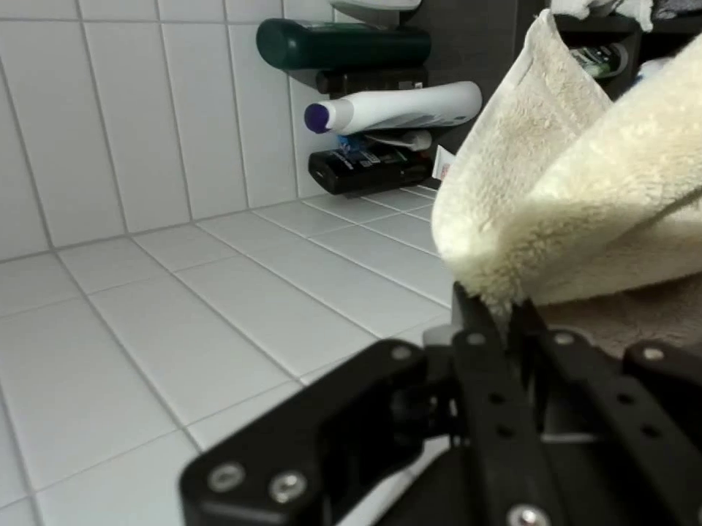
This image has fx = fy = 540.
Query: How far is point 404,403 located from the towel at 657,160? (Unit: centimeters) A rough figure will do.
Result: about 9 centimeters
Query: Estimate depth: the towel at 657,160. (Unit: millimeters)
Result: about 128 millimeters
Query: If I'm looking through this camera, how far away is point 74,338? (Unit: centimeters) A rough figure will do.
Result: about 42 centimeters
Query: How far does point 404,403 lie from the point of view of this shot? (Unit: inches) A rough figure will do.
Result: about 5 inches
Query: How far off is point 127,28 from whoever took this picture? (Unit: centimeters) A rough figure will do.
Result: about 57 centimeters
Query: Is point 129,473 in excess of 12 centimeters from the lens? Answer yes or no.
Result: yes
